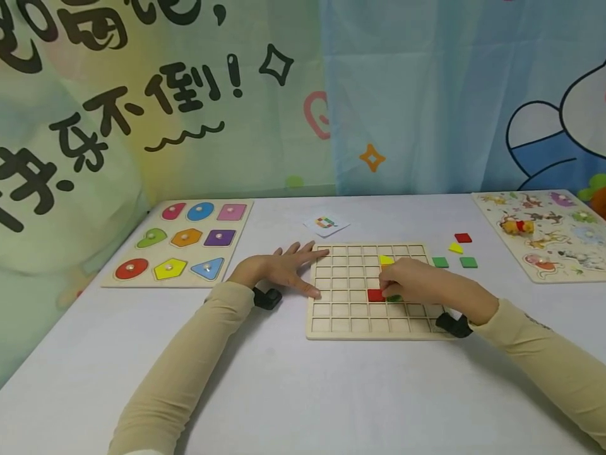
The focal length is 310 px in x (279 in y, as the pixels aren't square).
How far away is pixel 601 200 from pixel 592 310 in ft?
1.12

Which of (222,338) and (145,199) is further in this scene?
(145,199)

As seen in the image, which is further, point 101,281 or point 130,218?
point 130,218

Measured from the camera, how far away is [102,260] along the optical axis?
2.024 feet

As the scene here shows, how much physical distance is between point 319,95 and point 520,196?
518 millimetres

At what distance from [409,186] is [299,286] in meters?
0.41

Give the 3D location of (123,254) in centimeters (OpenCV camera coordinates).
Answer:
(-35.3, 6.0, 63.6)

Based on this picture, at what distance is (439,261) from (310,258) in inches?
9.16

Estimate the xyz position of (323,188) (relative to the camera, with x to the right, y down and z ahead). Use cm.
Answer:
(5.4, -11.1, 78.9)

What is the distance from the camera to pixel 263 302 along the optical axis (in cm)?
48.4

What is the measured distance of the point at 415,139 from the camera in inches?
25.70

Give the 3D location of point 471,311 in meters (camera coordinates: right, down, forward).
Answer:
(0.205, 0.114, 0.370)

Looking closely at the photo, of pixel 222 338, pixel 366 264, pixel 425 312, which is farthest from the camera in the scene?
pixel 366 264

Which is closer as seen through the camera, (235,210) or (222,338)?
(222,338)

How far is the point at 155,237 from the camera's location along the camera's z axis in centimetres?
66.8

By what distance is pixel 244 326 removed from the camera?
480 millimetres

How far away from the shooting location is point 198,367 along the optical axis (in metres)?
0.38

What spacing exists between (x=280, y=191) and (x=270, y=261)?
365mm

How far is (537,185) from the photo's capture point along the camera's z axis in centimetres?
71.8

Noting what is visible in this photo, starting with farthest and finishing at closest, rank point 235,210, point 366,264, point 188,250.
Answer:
point 235,210 > point 188,250 > point 366,264

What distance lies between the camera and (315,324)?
473mm

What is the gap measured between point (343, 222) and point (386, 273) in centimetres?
23.6

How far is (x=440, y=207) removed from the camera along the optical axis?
69.0 centimetres
